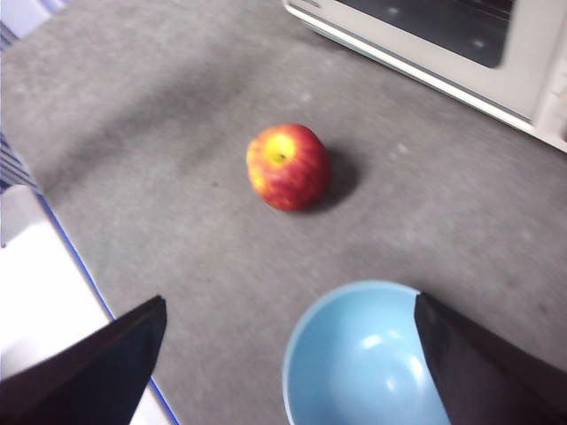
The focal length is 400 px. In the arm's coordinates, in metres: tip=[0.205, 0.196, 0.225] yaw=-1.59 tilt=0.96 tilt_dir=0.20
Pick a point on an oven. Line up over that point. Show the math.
Oven: at (461, 45)
Where the gripper would land: (370, 394)
Gap right in the image ~ 0.104 m
Gap up in the image ~ 0.235 m
Image right, in the arm's axes = (cos(yaw), sin(yaw)) = (cos(-1.59), sin(-1.59)) = (-0.019, -1.000)
Image up, in the arm's axes = (-sin(yaw), cos(yaw)) = (1.000, -0.019)
Move = gap right * image right + gap up * image up = 0.104 * (-0.019, -1.000) + 0.235 * (1.000, -0.019) = (0.233, -0.108) m
New position = tip + move = (0.205, 0.196) + (0.233, -0.108) = (0.438, 0.088) m
Distance to move = sqrt(0.233**2 + (-0.108)**2) = 0.257 m
Lined up before the move (within 0.02 m)? 0.257 >= 0.02, so no
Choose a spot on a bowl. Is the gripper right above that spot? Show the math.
Bowl: at (363, 355)
Where the gripper would land: (370, 394)
Gap right in the image ~ -0.001 m
Gap up in the image ~ 0.025 m
Image right, in the arm's axes = (cos(yaw), sin(yaw)) = (cos(-1.59), sin(-1.59)) = (-0.019, -1.000)
Image up, in the arm's axes = (-sin(yaw), cos(yaw)) = (1.000, -0.019)
Move = gap right * image right + gap up * image up = -0.001 * (-0.019, -1.000) + 0.025 * (1.000, -0.019) = (0.025, 0.001) m
New position = tip + move = (0.205, 0.196) + (0.025, 0.001) = (0.230, 0.197) m
Distance to move = sqrt(0.025**2 + 0.001**2) = 0.025 m
Lined up (within 0.02 m)? 0.025 >= 0.02, so no
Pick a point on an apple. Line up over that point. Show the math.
Apple: at (288, 167)
Where the gripper would land: (370, 394)
Gap right in the image ~ -0.042 m
Gap up in the image ~ 0.162 m
Image right, in the arm's axes = (cos(yaw), sin(yaw)) = (cos(-1.59), sin(-1.59)) = (-0.019, -1.000)
Image up, in the arm's axes = (-sin(yaw), cos(yaw)) = (1.000, -0.019)
Move = gap right * image right + gap up * image up = -0.042 * (-0.019, -1.000) + 0.162 * (1.000, -0.019) = (0.163, 0.039) m
New position = tip + move = (0.205, 0.196) + (0.163, 0.039) = (0.368, 0.235) m
Distance to move = sqrt(0.163**2 + 0.039**2) = 0.168 m
Lined up before the move (within 0.02 m)? 0.168 >= 0.02, so no
